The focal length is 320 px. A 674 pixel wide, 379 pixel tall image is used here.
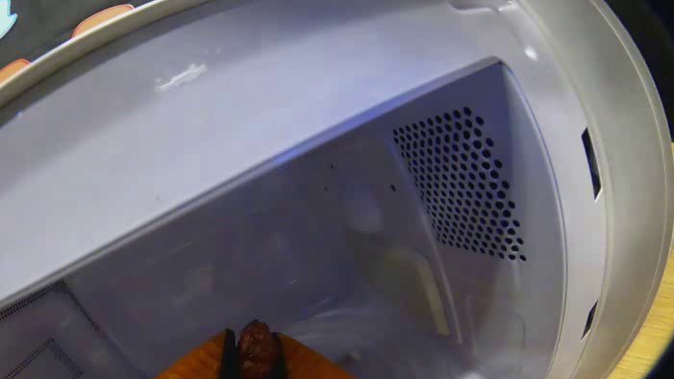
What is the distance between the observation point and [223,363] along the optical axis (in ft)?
0.30

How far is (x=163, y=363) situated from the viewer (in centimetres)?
21.7

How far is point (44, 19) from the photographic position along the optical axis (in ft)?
0.94

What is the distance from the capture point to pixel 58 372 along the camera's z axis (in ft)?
0.42

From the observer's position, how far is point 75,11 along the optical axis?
0.32 metres
